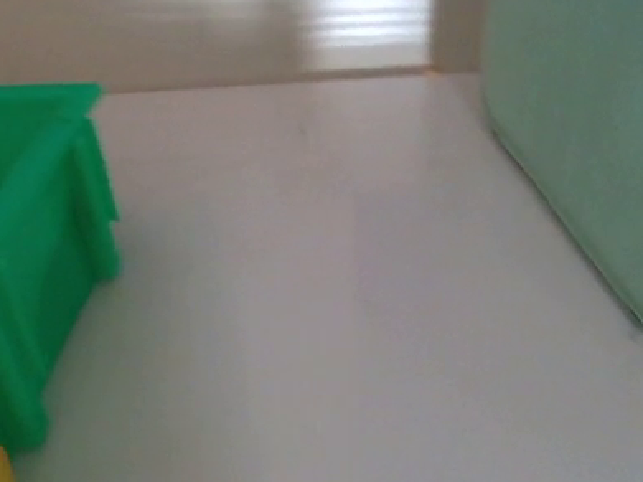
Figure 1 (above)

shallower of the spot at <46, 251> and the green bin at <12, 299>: The green bin at <12, 299>
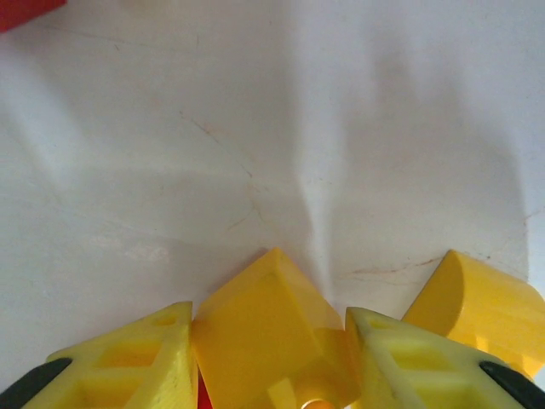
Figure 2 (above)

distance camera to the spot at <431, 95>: 9.0 centimetres
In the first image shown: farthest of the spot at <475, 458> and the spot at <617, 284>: The spot at <617, 284>
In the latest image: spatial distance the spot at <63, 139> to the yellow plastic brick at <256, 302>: 6.9 centimetres
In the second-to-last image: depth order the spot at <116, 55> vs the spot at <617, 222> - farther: The spot at <116, 55>
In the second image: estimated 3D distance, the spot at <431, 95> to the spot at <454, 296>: 5.7 centimetres
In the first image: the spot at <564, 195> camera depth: 30.8 centimetres
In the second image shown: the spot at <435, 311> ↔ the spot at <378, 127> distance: 5.7 centimetres
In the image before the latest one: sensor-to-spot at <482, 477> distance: 20.3 centimetres
